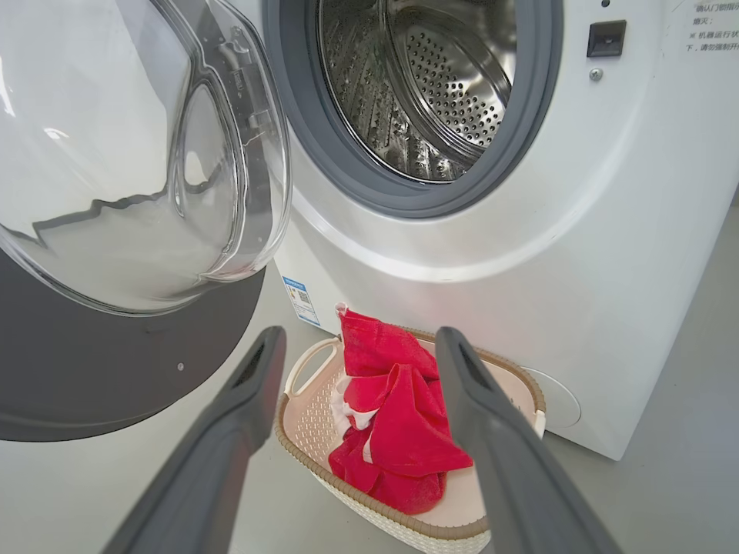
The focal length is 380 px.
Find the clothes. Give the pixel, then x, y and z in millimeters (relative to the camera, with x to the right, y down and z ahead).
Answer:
[396, 408], at (27, 139, 405)

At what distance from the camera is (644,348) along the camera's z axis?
351mm

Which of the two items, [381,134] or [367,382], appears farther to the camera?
[381,134]

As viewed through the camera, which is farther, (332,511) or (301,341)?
(301,341)

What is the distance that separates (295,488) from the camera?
1.706 ft

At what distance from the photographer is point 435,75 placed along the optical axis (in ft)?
2.153

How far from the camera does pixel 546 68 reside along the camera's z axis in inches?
11.40

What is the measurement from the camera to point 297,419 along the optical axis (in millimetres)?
474

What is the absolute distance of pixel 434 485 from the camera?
0.434 meters

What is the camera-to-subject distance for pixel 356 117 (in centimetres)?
54.3

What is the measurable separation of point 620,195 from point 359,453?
1.258 ft

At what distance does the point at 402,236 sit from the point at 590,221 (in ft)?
0.712

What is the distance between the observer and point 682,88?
0.237 m

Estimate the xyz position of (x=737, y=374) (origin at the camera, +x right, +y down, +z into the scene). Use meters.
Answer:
(0.517, 0.137, 0.545)

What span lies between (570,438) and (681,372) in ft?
0.749

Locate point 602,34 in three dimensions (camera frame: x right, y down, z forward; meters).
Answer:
(0.156, -0.163, 0.258)

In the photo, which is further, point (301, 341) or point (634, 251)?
point (301, 341)

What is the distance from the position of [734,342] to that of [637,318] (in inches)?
16.15
